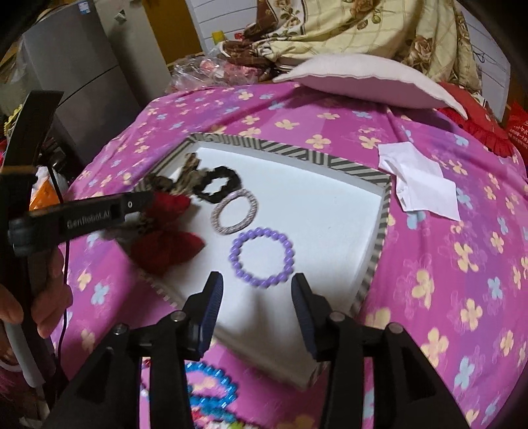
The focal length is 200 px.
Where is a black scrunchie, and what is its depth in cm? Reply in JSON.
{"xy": [233, 183], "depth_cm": 26.2}
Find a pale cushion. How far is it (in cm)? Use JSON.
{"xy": [362, 76], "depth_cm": 26.1}
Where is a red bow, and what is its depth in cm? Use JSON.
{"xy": [164, 247], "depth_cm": 21.1}
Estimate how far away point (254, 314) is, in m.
0.175
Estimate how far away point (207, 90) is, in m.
0.617
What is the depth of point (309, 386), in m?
0.102
